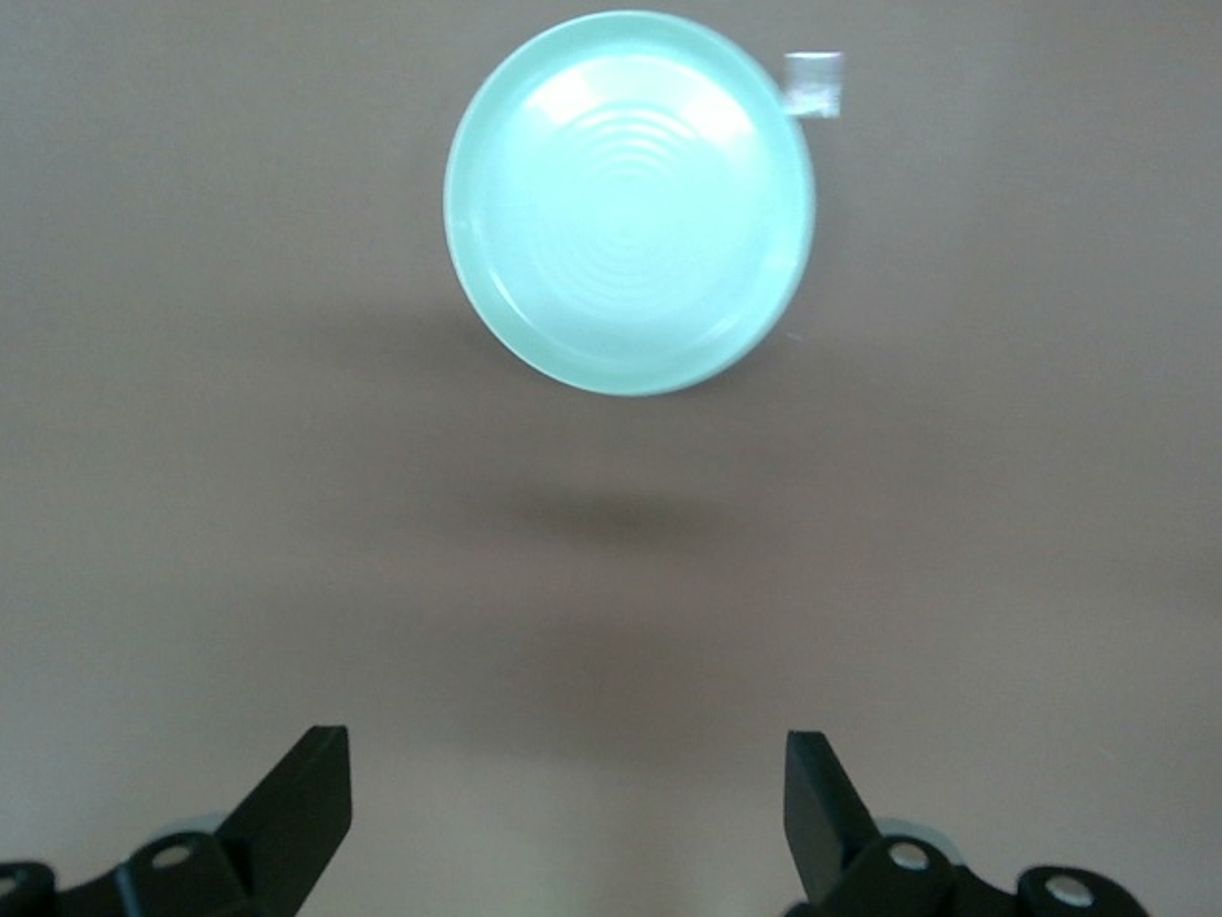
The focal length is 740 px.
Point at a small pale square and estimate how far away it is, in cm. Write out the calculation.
Pixel: (816, 83)
Edge pixels: (783, 85), (841, 85)
Size in pixels = 841 − 783 = 58 px
Real size ≈ 2.8 cm
Distance from the camera = focal length × real size / size in pixels = 740 × 2.8 / 58 = 35.7 cm
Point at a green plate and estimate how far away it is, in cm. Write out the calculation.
Pixel: (631, 201)
Edge pixels: (448, 167), (811, 239)
Size in pixels = √((811 − 448)² + (239 − 167)²) = 370 px
Real size ≈ 18.8 cm
Distance from the camera = focal length × real size / size in pixels = 740 × 18.8 / 370 = 37.6 cm
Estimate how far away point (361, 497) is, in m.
0.445
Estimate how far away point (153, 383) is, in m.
0.423
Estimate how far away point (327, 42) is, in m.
0.363
